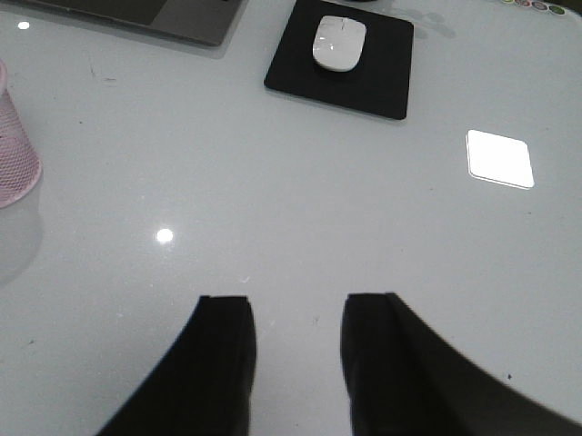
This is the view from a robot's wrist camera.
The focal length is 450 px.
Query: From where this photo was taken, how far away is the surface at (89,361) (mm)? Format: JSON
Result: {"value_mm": 306}
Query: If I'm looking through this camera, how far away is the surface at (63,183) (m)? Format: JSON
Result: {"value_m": 0.389}
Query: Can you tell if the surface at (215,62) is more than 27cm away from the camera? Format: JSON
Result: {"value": true}
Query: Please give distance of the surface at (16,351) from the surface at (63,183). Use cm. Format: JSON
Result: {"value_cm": 14.6}
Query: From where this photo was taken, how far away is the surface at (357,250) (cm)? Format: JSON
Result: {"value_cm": 38.8}
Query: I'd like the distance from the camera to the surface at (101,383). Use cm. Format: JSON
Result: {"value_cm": 29.9}
